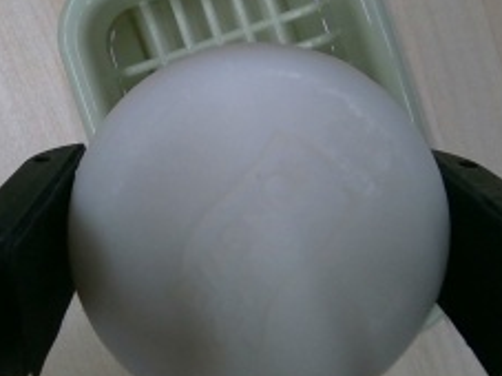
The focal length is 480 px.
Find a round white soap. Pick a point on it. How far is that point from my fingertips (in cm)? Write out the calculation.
Where the fingertips would meet: at (236, 167), depth ≈ 11.2 cm
Round white soap: at (259, 222), depth ≈ 7.1 cm
Forward = object depth − fingertip depth = 7.1 − 11.2 = -4.1 cm
Right of the fingertips ≈ 0.0 cm
Down from the fingertips ≈ 0.6 cm
Total distance = √(forward² + right² + down²) = √((-4.1)² + 0.0² + 0.6²) = 4.1 cm
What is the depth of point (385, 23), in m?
0.126
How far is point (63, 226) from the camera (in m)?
0.082
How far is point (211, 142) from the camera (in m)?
0.071
